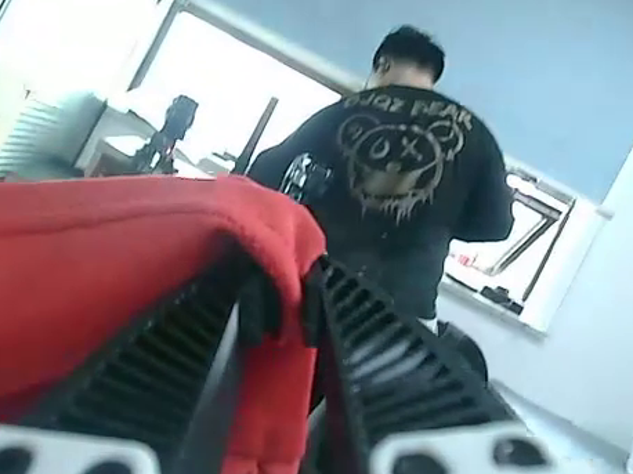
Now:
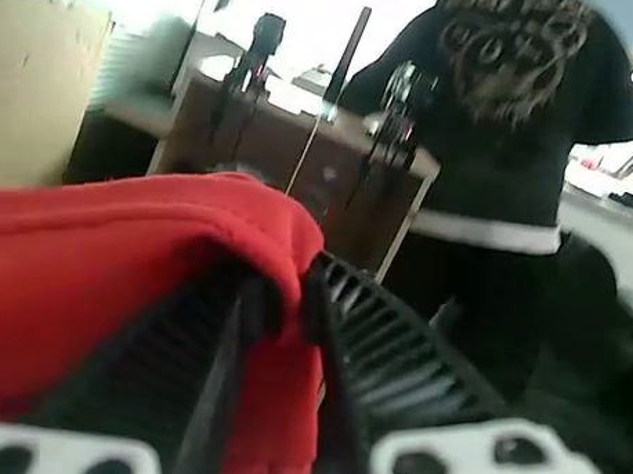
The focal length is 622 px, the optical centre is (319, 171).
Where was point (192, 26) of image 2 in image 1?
[103, 103]
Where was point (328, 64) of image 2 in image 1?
[231, 150]
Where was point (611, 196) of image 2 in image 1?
[485, 290]
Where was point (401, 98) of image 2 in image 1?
[298, 185]
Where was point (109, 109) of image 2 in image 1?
[10, 176]
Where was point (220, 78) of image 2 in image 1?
[131, 153]
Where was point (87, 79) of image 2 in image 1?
out of view
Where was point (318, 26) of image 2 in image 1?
[227, 113]
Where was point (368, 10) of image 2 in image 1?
[275, 100]
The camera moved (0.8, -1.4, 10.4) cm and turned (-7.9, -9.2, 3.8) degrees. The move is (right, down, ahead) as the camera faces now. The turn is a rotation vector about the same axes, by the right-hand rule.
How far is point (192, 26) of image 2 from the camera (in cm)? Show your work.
Same point in image 1: (103, 103)
Lens distortion: small
Without the rotation = (103, 103) rotated by (7.9, 9.2, -3.8) degrees = (200, 30)
Disparity in x = 200 - 192 = 8 px, too small to triangulate
Estimated depth ≈ 208.7 cm
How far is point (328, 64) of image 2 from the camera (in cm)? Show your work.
Same point in image 1: (231, 150)
Lens distortion: small
Without the rotation = (231, 150) rotated by (7.9, 9.2, -3.8) degrees = (327, 66)
Disparity in y = 66 - 64 = 2 px, too small to triangulate
Estimated depth ≈ 236.3 cm
